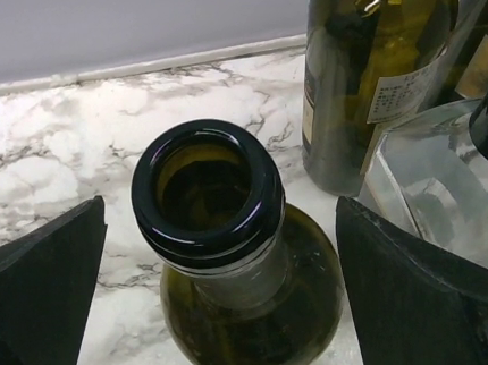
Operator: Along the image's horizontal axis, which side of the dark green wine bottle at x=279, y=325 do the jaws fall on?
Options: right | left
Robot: left
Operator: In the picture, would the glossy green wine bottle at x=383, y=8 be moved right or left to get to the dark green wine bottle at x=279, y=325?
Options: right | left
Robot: left
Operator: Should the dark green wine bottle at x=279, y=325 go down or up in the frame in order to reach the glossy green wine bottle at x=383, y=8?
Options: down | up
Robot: up
